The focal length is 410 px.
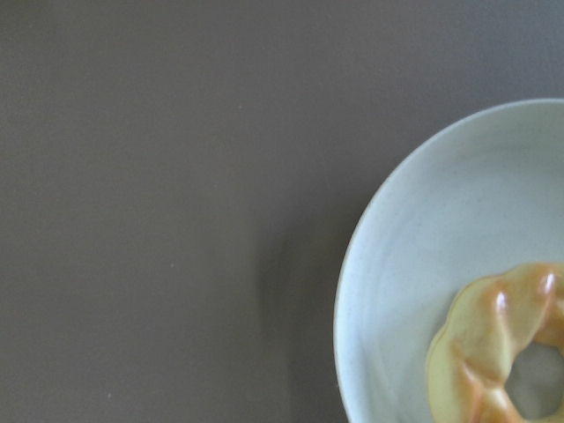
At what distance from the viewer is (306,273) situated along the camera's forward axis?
0.205 meters

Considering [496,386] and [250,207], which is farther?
[250,207]

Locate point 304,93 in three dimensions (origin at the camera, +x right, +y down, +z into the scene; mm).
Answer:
(11, -62, 212)

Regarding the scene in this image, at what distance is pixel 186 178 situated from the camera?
207mm

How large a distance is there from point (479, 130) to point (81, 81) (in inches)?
7.80

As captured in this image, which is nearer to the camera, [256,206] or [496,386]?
[496,386]

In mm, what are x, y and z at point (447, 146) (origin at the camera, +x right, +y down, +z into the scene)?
(77, -32, 193)

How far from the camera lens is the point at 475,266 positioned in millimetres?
200

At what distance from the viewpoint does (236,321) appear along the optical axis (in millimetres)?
201

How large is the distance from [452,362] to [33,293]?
7.76 inches

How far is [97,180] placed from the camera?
8.07 inches

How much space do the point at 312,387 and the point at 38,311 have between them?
13.8 cm

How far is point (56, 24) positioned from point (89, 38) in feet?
0.061

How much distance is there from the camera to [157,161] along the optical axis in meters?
0.207

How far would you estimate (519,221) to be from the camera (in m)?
0.202

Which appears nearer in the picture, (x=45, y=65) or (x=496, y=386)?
(x=496, y=386)

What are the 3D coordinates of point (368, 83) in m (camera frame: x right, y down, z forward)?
(0.045, -0.068, 0.214)

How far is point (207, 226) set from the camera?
205 mm

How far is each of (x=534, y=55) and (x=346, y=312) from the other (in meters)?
0.169

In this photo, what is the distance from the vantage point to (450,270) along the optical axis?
0.653 ft

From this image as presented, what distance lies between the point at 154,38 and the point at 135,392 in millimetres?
177
